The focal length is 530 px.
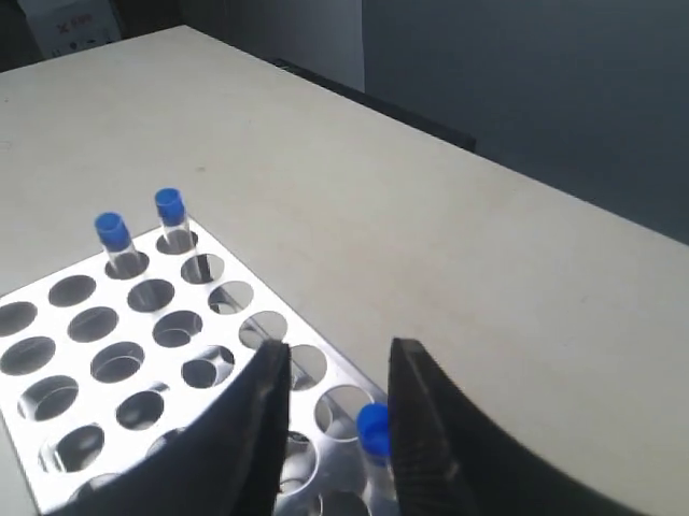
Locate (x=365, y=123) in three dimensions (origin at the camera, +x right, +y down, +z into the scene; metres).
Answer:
(0.023, -0.118, 0.551)

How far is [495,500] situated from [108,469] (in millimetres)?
155

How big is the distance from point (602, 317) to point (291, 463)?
232 millimetres

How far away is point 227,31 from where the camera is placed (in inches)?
59.81

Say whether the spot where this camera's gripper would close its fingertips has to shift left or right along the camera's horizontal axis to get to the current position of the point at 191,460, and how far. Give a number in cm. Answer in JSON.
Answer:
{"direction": "left", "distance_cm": 2.0}

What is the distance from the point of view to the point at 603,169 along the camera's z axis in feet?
2.388

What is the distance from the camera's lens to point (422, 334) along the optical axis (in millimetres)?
324

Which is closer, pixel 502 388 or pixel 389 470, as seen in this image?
pixel 389 470

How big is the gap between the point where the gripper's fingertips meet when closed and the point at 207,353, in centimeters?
11.1

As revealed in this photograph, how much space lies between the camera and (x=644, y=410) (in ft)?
0.915

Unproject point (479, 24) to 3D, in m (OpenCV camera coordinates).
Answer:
(0.202, -0.314, 0.791)

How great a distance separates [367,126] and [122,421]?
41.1 centimetres

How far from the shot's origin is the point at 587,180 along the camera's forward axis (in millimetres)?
756

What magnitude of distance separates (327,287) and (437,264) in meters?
0.079

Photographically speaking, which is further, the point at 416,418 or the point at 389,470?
the point at 389,470

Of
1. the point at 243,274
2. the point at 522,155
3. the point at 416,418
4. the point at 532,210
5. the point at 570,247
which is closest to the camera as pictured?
the point at 416,418

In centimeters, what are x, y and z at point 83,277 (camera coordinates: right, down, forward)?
(-12.2, 2.0, 25.1)

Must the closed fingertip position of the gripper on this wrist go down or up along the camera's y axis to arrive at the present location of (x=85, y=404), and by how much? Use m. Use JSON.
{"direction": "down", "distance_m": 0.030}

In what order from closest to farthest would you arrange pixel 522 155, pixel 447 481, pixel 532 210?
pixel 447 481, pixel 532 210, pixel 522 155

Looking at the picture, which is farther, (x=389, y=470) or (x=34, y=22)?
(x=34, y=22)

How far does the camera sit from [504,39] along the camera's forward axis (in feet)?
2.512

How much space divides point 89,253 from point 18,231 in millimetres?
74

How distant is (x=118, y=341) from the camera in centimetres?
22.1

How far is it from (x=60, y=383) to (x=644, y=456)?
10.43 inches

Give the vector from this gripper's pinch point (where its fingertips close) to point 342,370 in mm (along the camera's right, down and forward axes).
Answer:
(0, 19, 81)

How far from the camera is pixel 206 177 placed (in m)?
0.478

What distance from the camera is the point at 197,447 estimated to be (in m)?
0.074
